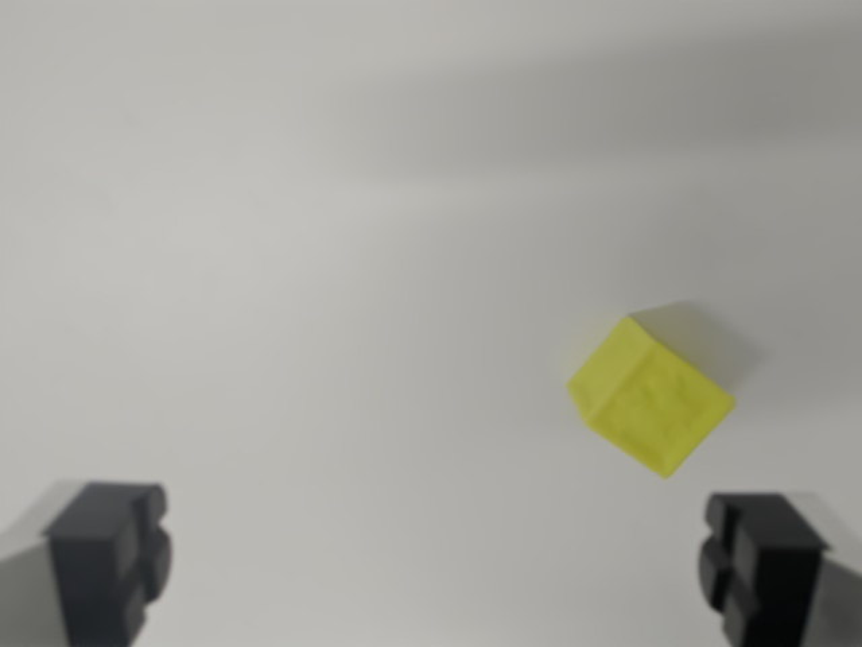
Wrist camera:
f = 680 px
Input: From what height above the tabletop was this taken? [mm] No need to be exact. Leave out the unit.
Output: 375
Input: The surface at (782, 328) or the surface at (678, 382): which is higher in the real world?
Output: surface at (678, 382)
